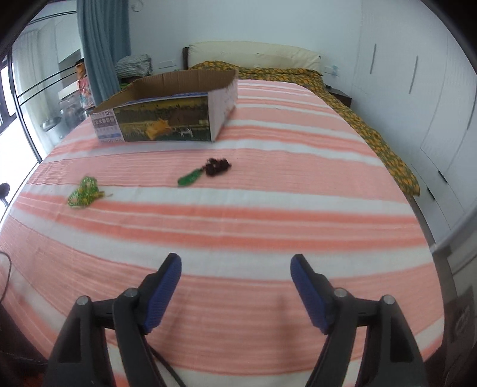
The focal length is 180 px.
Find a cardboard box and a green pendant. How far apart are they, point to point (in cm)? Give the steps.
Cardboard box: pixel (187, 105), depth ≈ 23.6 cm
Green pendant: pixel (189, 179), depth ≈ 22.2 cm
Gap across the image ≈ 11.7 cm
Depth gap = 23.6 - 22.2 = 1.4 cm
Distance = sqrt(gap across the image^2 + depth gap^2) = sqrt(11.7^2 + 1.4^2) = 11.8 cm
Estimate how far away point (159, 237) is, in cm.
17.3
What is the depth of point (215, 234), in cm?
17.6
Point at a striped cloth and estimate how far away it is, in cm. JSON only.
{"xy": [305, 187], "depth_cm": 21.7}
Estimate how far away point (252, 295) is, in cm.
13.7
